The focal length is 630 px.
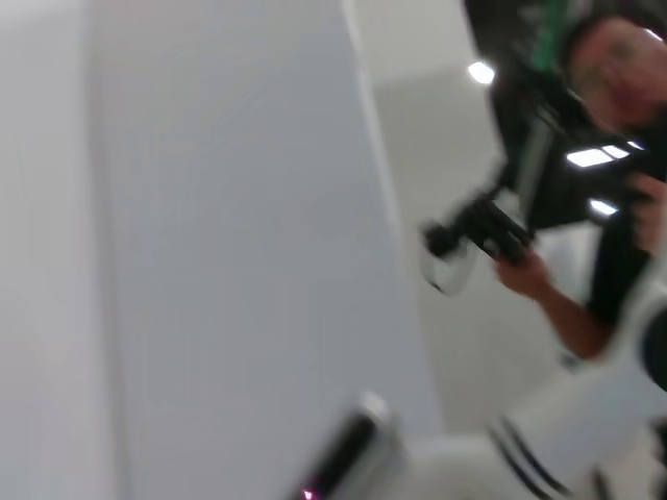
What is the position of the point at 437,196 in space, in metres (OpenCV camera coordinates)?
(0.287, -0.147, 1.649)

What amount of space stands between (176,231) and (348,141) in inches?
10.21

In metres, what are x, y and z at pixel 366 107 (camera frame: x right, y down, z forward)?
(0.051, -0.188, 0.820)

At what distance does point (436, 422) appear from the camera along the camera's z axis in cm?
70.8

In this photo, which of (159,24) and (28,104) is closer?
(28,104)

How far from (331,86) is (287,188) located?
149mm

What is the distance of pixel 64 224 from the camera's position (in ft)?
2.439

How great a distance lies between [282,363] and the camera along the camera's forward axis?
30.30 inches

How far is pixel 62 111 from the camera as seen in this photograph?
797 millimetres

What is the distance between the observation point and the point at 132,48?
0.950 m

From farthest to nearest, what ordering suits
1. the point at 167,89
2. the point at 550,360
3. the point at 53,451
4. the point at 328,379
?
the point at 550,360, the point at 167,89, the point at 328,379, the point at 53,451

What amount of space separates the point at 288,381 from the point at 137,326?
21.9 centimetres

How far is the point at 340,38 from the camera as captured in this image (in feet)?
2.820

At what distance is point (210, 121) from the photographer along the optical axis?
882 millimetres

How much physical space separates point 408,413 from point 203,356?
26.3cm

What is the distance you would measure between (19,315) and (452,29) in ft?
4.891

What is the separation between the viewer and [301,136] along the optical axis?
837 mm

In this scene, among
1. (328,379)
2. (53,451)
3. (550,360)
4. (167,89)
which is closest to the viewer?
(53,451)

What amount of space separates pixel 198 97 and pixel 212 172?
11.9 cm

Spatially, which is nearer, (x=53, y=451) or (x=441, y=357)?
(x=53, y=451)

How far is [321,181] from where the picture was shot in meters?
0.814

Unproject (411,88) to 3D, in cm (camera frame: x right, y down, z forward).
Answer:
(23.0, -45.1, 173.7)

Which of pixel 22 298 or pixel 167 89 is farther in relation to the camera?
pixel 167 89
